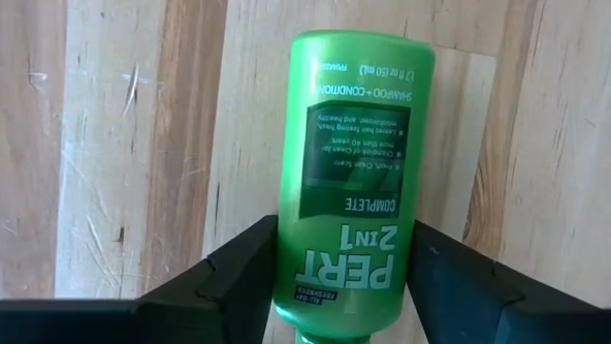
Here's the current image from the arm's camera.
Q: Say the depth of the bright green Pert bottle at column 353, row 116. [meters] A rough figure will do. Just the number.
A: 0.08
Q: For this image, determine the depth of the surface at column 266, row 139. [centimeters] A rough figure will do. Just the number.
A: 9
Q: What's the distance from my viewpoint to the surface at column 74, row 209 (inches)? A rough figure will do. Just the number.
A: 4
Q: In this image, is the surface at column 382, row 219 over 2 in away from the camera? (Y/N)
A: Y
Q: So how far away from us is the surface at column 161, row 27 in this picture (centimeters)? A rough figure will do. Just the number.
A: 9
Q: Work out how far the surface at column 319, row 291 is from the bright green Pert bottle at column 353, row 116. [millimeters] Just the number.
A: 42
